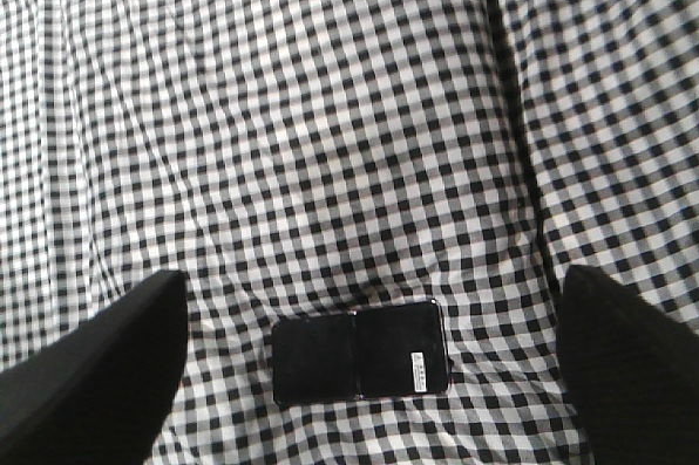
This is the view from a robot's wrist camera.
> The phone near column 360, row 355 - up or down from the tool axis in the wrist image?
down
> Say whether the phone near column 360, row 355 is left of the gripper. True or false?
true
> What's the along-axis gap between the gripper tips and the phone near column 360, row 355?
32.8 cm
